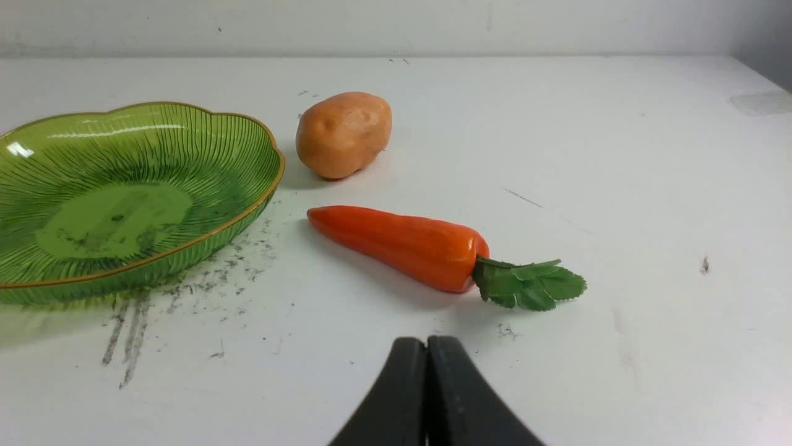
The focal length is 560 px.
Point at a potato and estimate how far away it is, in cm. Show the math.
Position in the image: (344, 126)
Edges: (298, 156), (390, 110)
Span in pixels = √((390 - 298)² + (156 - 110)²) = 103 px
Actual span ≈ 8.7 cm
Depth = focal length × actual span / span in pixels = 560 × 8.7 / 103 = 47.3 cm
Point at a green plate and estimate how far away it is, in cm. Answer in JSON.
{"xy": [136, 183], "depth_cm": 45.7}
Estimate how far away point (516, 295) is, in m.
0.308
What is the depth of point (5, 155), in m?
0.429
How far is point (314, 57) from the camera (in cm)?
72.2
